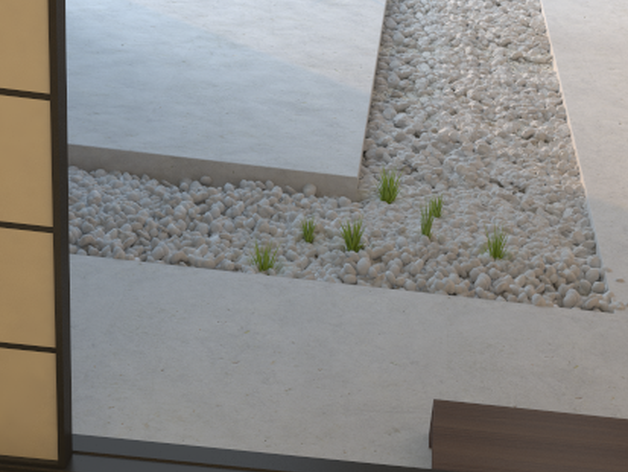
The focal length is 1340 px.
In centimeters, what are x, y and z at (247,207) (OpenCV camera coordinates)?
(-22, -9, 454)

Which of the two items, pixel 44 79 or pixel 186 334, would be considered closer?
pixel 44 79

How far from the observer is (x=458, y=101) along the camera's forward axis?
5.78 meters

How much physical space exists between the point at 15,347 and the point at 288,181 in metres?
2.06

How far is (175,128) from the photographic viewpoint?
16.1ft

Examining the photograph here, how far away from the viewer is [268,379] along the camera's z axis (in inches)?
138

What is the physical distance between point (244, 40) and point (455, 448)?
10.6 feet

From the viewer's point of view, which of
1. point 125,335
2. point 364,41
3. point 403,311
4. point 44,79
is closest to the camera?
point 44,79

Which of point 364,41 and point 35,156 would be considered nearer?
point 35,156

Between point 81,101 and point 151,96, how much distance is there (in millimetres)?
265

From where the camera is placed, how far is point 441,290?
4.05 meters

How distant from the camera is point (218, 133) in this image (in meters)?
4.91

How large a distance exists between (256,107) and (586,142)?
132 cm

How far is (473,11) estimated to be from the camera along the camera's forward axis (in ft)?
23.2

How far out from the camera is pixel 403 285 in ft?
13.5

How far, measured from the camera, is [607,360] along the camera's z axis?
372cm

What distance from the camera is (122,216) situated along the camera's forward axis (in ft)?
14.1

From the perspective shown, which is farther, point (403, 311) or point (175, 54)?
point (175, 54)

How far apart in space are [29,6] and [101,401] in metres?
1.21

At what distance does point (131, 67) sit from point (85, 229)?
1.41 m

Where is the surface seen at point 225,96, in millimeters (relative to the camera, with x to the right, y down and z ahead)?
(-329, -526, 5276)

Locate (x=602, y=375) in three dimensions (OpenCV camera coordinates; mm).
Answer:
(796, 382, 3638)

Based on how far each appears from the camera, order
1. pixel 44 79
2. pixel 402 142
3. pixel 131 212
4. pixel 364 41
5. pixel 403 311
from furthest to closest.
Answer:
pixel 364 41, pixel 402 142, pixel 131 212, pixel 403 311, pixel 44 79
